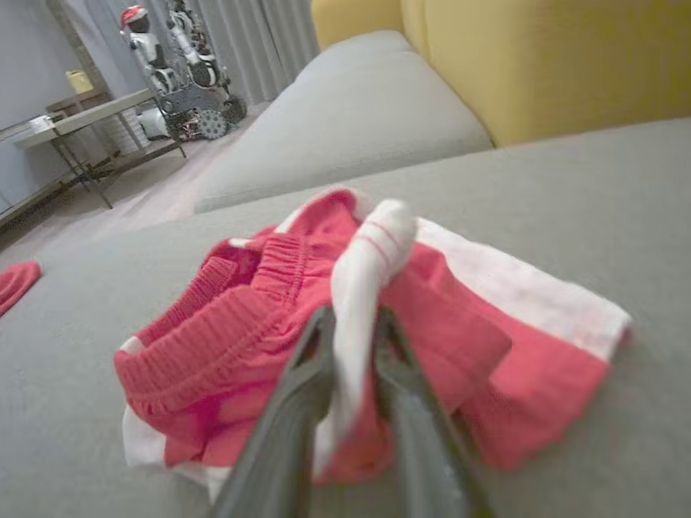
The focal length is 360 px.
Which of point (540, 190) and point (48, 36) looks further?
point (48, 36)

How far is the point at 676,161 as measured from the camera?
28.6 cm

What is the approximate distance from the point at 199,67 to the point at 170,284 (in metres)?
2.87

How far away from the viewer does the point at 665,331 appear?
0.17 m

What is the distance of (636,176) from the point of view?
0.914 feet

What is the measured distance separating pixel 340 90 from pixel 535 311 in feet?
3.04

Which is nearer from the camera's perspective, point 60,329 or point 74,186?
point 60,329

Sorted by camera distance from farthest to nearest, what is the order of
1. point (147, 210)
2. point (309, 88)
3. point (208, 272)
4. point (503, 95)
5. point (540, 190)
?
point (147, 210), point (309, 88), point (503, 95), point (540, 190), point (208, 272)

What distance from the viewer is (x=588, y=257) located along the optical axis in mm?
216

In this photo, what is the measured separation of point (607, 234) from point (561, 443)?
153mm

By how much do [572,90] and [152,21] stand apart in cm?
389.8

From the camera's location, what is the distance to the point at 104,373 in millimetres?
247

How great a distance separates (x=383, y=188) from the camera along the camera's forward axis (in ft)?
1.23

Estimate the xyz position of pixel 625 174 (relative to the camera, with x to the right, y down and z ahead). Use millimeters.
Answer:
(229, -69, 286)

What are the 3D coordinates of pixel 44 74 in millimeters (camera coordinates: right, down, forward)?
(-2231, -1374, 2682)

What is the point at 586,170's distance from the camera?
0.31m

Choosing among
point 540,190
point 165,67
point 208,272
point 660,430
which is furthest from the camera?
point 165,67

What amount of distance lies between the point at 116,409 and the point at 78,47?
12.062 feet

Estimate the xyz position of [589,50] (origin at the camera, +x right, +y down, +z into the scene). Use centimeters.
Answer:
(30.0, -25.6, 43.9)

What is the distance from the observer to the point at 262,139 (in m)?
0.77

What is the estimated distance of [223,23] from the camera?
10.735 ft

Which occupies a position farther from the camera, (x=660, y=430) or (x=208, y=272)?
(x=208, y=272)

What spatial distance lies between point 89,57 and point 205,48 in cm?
104.1
